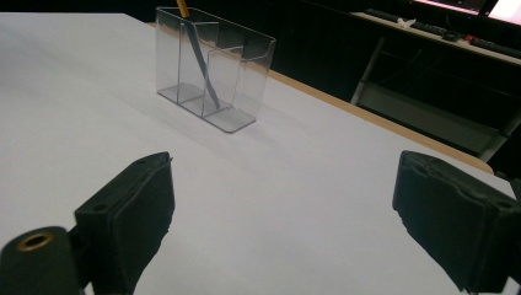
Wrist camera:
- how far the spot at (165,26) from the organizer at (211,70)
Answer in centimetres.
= 7.6
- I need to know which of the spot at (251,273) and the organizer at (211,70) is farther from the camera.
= organizer at (211,70)
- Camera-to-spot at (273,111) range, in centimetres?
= 37.7
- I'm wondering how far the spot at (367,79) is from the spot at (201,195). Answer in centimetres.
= 162.0
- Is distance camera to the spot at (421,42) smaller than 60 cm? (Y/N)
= N
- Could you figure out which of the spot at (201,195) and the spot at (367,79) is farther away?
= spot at (367,79)
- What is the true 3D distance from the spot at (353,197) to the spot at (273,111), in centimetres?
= 16.9
